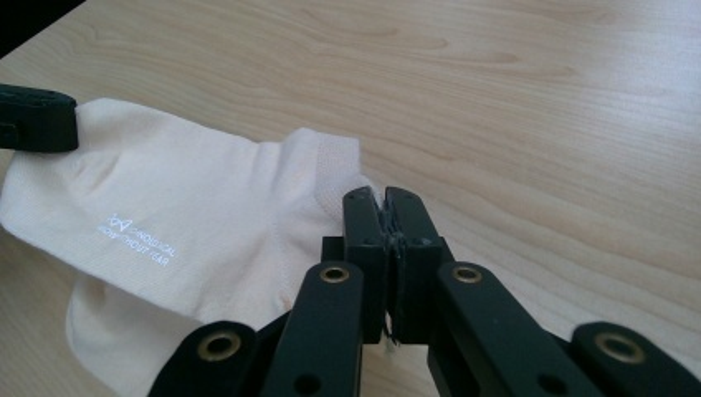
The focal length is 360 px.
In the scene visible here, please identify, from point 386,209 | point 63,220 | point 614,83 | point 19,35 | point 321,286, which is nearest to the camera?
point 321,286

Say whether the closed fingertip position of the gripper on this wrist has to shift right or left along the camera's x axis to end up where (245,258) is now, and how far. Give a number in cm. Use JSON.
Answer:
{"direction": "left", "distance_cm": 4.3}

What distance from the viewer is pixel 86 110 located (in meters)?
0.170

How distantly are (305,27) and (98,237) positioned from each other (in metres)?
0.240

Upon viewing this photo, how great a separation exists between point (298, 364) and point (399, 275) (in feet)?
0.115

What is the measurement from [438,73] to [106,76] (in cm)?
29.0

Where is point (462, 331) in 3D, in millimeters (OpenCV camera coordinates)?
(19, 23, 60)

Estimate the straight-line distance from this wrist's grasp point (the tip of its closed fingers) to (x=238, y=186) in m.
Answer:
0.064

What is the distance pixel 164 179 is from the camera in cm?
15.9

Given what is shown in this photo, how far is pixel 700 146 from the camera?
182 mm

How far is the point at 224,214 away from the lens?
13.4 cm

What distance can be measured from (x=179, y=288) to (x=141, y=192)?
68mm

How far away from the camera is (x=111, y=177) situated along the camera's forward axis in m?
0.162

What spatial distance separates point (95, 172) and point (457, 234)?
6.87 inches

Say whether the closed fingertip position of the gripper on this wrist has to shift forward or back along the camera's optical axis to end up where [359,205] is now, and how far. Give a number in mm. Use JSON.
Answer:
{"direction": "back", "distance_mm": 19}

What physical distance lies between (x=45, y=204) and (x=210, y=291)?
0.102 metres

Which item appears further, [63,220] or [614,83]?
[614,83]

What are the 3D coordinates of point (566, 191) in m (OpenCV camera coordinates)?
(0.110, -0.004, 0.182)

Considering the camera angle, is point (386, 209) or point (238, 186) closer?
point (386, 209)

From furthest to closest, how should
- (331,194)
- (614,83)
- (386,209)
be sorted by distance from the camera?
(614,83) → (331,194) → (386,209)

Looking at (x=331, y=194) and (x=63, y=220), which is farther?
(x=63, y=220)

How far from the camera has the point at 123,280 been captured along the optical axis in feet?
0.362

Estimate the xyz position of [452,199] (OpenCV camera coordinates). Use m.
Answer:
(0.054, 0.001, 0.191)

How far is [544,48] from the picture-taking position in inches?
9.38

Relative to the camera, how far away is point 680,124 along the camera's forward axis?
0.190 meters

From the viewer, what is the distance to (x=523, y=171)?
0.193 meters

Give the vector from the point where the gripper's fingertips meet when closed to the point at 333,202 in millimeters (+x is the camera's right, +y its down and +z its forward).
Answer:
(-14, -5, 5)
